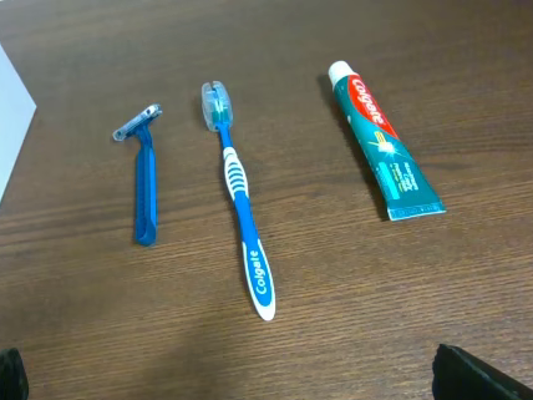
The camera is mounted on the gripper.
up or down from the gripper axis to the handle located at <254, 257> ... Down
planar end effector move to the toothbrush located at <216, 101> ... Left 0.4 centimeters / up 2.8 centimeters
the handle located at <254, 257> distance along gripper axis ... 13.4 centimeters
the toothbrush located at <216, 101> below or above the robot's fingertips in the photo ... Above
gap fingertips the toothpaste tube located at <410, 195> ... 19.6 centimeters
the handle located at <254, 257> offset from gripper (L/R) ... Right 2.0 centimeters
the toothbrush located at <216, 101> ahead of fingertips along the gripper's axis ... 24.3 centimeters
